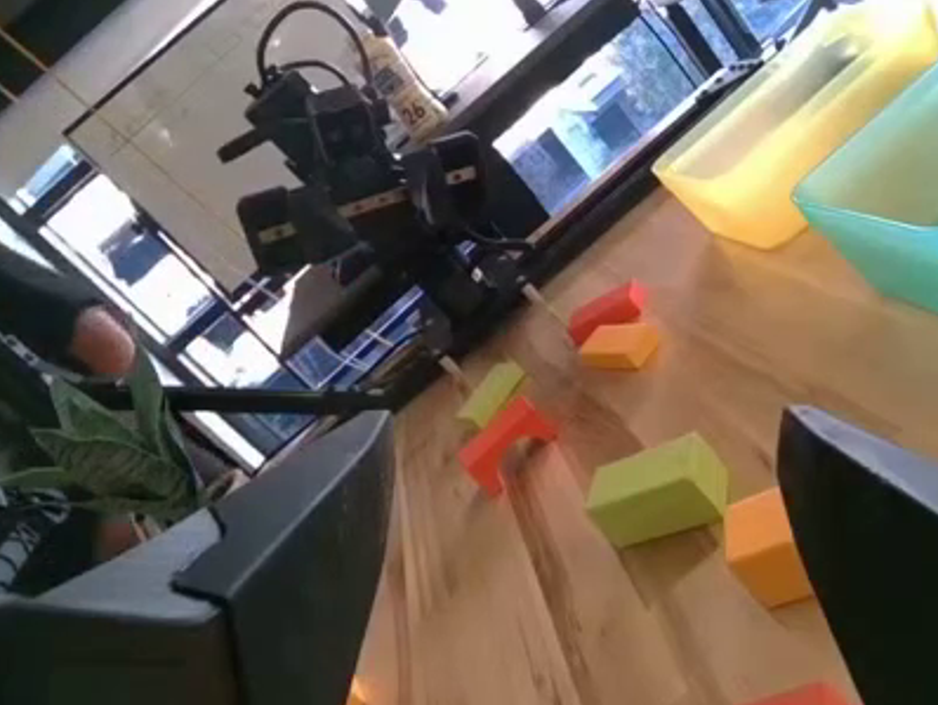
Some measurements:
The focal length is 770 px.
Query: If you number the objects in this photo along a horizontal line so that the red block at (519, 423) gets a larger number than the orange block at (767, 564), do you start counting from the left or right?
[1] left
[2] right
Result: 2
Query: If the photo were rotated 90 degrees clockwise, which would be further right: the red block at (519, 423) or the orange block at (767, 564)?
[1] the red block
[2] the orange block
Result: 1
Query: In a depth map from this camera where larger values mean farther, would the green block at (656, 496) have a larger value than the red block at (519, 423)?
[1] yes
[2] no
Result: 2
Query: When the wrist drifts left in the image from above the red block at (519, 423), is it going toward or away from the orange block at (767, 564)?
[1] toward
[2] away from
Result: 2
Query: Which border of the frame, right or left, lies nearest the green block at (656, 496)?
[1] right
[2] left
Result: 1
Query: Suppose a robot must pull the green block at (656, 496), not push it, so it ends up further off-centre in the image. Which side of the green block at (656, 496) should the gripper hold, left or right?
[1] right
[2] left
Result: 1
